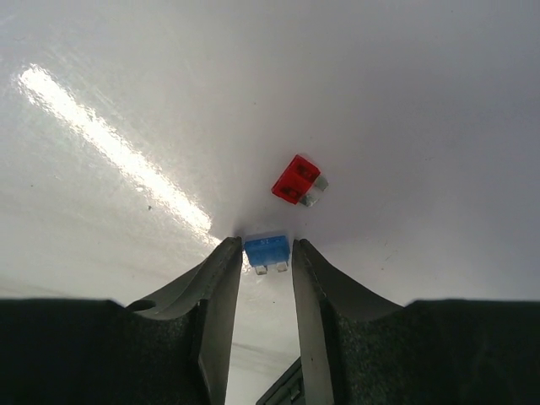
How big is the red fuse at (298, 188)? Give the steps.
Real span ≈ 1.8 cm
Opposite edges: (289, 202), (314, 166)
Apparent span = sqrt((314 - 289)^2 + (202 - 166)^2) = 44 px
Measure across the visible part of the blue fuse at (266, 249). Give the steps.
Real span ≈ 1.4 cm
Opposite edges: (265, 237), (269, 267)
Apparent span = sqrt((269 - 265)^2 + (267 - 237)^2) = 30 px
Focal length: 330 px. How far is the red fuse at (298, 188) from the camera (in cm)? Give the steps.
Distance = focal length * real span / apparent span = 330 * 1.8 / 44 = 13.5 cm
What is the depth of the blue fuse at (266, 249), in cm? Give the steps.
Distance = focal length * real span / apparent span = 330 * 1.4 / 30 = 15.4 cm
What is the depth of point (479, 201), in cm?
14.4
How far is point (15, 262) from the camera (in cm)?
15.5
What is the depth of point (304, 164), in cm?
13.4
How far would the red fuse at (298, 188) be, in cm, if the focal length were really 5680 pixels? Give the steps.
Distance = focal length * real span / apparent span = 5680 * 1.8 / 44 = 232.4 cm
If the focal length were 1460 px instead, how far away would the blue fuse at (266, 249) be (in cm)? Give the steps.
Distance = focal length * real span / apparent span = 1460 * 1.4 / 30 = 68.1 cm
